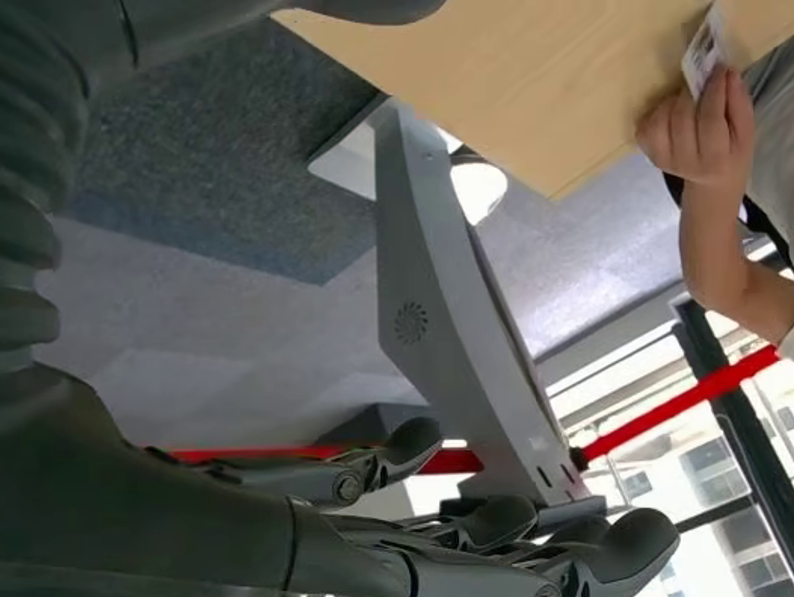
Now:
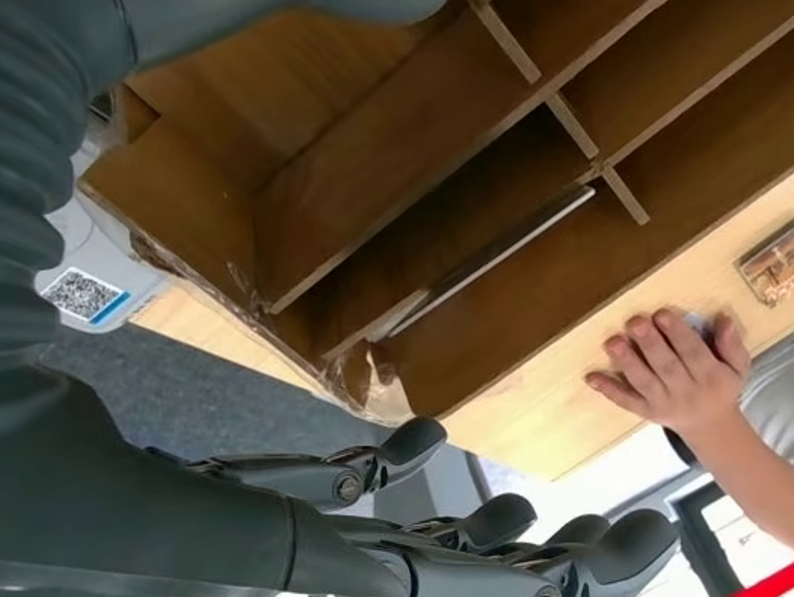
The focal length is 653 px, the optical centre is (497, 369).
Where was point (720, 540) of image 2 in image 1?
[721, 343]
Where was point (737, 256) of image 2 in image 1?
out of view
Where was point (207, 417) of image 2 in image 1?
[204, 195]
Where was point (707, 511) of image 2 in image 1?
[710, 315]
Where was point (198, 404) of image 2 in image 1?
[193, 179]
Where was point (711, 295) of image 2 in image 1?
out of view
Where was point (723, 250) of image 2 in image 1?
out of view
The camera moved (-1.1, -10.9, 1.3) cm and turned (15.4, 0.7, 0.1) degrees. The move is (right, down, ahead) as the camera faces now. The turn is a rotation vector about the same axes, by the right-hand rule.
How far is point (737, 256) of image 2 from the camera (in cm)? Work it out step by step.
Match in image 1: out of view, so can't triangulate
Estimated depth ≈ 47.9 cm
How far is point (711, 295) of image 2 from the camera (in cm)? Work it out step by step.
Match in image 1: out of view, so can't triangulate
Estimated depth ≈ 51.0 cm
